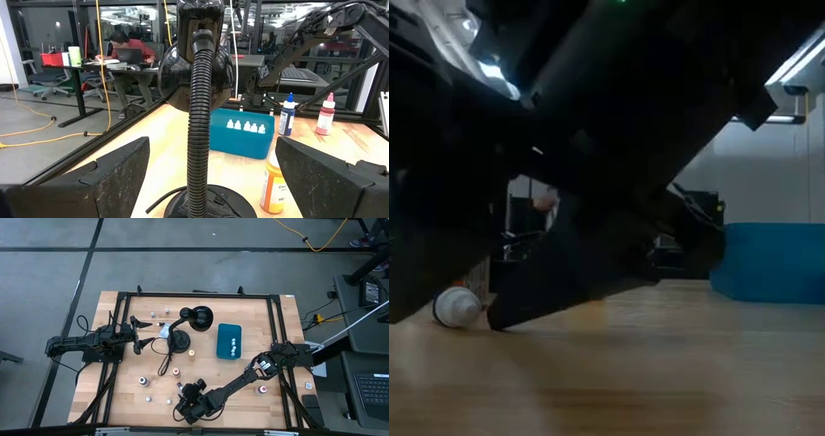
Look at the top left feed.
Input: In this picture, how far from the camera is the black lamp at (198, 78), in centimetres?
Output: 19.8 centimetres
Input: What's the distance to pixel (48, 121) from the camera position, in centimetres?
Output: 270.9 centimetres
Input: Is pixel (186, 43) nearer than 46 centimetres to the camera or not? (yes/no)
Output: yes
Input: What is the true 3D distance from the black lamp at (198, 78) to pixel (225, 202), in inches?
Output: 7.6 inches
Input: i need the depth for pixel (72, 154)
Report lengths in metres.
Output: 0.407 metres
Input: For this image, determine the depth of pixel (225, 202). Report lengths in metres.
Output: 0.290 metres
